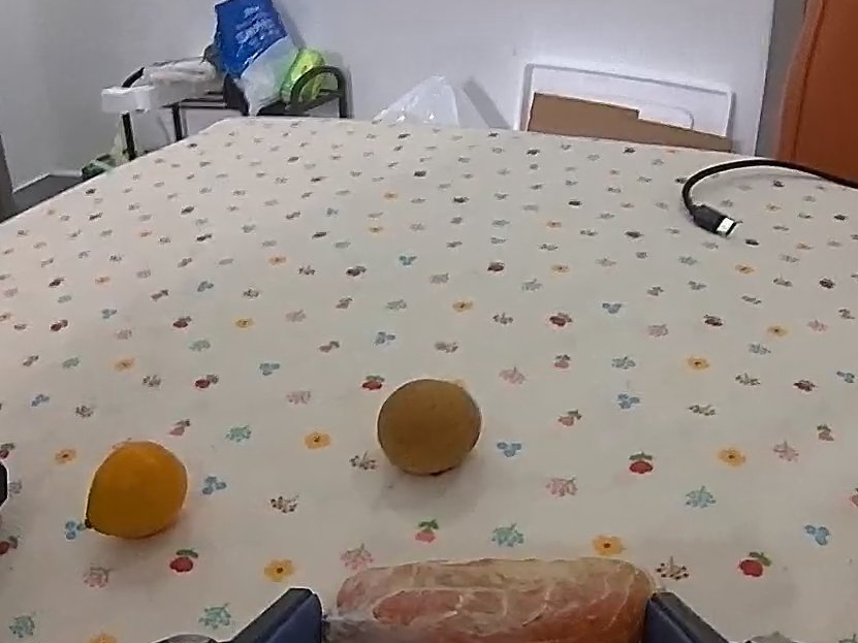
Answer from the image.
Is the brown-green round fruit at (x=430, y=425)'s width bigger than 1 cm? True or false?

true

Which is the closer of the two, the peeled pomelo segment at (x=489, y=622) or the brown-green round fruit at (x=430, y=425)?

the peeled pomelo segment

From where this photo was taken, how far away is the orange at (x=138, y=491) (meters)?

0.180 m

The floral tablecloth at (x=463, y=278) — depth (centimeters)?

30.1 cm

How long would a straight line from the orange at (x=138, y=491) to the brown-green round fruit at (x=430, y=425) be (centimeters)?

7.8 cm

